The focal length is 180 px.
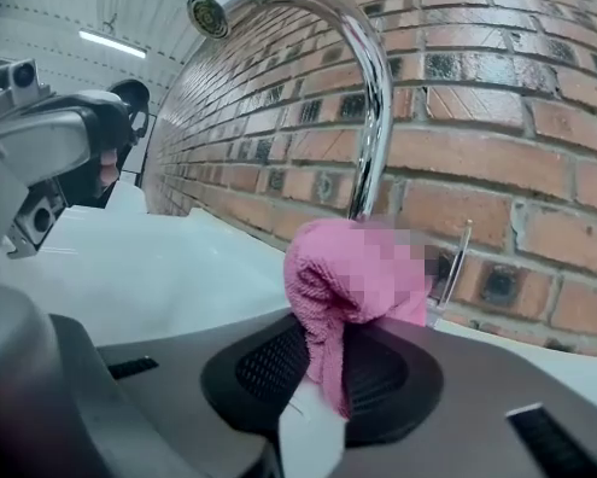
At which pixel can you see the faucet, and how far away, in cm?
(374, 69), 8.8 cm

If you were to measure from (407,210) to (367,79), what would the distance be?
13.3 cm

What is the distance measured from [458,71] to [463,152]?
0.366 feet

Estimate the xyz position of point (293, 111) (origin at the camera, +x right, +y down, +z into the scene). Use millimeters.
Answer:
(-15, -224, 278)

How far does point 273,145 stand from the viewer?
0.311m

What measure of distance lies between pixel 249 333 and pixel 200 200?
0.556 m

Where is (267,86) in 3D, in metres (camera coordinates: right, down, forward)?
(-0.084, -0.343, 0.335)

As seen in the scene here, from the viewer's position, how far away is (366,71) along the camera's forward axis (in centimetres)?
9.2

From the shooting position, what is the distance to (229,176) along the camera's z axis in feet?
1.355

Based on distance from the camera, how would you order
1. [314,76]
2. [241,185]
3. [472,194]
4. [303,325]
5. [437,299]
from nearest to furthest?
1. [303,325]
2. [472,194]
3. [437,299]
4. [314,76]
5. [241,185]

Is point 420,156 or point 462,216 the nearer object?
point 462,216

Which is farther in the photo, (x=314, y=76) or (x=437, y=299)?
(x=314, y=76)

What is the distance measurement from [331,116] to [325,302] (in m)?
0.256

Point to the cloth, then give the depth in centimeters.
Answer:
(344, 285), 8.3 centimeters

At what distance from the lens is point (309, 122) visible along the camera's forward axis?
0.837 ft

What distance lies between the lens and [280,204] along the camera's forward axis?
0.296 meters

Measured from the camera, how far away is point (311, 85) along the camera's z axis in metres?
0.251

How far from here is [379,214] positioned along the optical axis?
19.0cm

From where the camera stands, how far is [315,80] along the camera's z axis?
0.807ft
